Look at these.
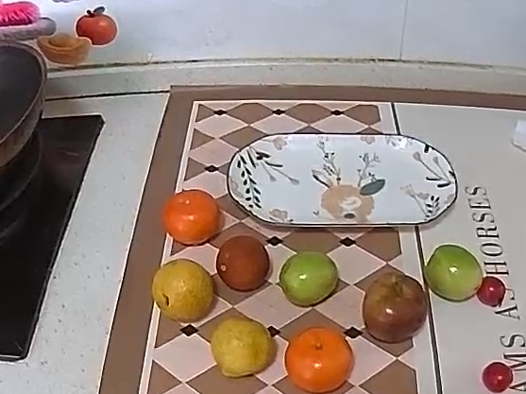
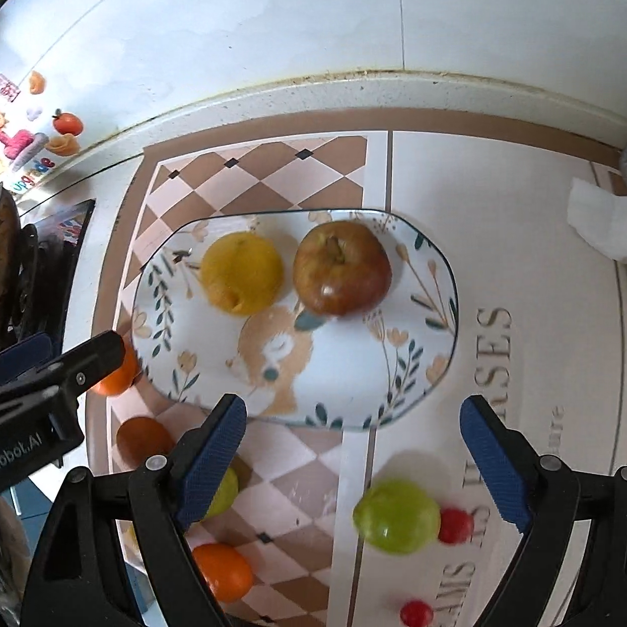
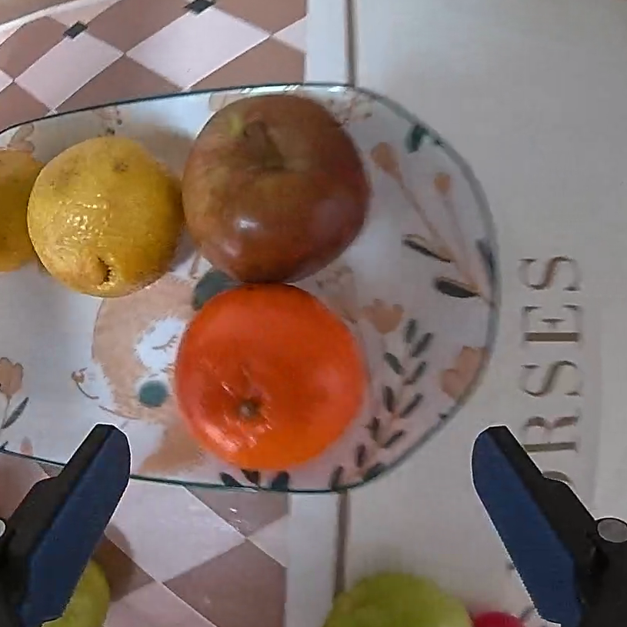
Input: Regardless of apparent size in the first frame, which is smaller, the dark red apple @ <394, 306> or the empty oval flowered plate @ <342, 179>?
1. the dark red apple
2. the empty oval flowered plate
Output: 1
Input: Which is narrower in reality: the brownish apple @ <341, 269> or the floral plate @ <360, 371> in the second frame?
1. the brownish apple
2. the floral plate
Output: 1
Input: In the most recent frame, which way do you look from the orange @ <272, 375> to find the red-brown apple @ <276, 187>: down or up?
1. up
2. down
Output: 1
